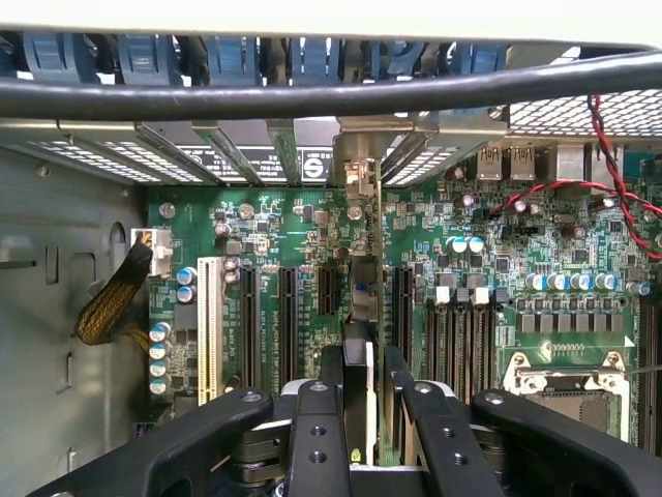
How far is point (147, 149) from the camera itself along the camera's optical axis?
13.3 cm

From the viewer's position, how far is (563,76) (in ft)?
0.263

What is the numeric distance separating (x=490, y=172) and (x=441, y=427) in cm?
15.7

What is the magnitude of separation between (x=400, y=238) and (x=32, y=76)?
17.2cm

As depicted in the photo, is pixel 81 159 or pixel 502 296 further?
pixel 502 296

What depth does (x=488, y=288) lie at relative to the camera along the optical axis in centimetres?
22.6

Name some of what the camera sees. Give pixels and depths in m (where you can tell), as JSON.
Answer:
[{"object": "CPU socket", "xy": [559, 377], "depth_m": 0.227}, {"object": "green motherboard", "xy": [497, 259], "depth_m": 0.226}, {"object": "braided cable", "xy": [115, 307]}, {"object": "gpu", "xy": [360, 300]}]

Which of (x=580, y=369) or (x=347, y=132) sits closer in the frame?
(x=347, y=132)

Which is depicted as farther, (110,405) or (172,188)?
(172,188)

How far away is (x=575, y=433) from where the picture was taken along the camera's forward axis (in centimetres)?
8.6

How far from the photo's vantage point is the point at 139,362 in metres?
0.219

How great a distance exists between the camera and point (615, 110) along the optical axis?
14.4 centimetres

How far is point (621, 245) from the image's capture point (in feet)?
0.753

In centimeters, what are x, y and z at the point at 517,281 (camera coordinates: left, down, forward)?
(-10.5, 1.6, 22.7)

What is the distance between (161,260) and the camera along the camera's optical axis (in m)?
0.204

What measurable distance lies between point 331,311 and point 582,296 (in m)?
0.143

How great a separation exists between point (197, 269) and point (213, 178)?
0.051 m

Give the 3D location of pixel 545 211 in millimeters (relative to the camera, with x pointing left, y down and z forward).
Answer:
(-121, -23, 227)
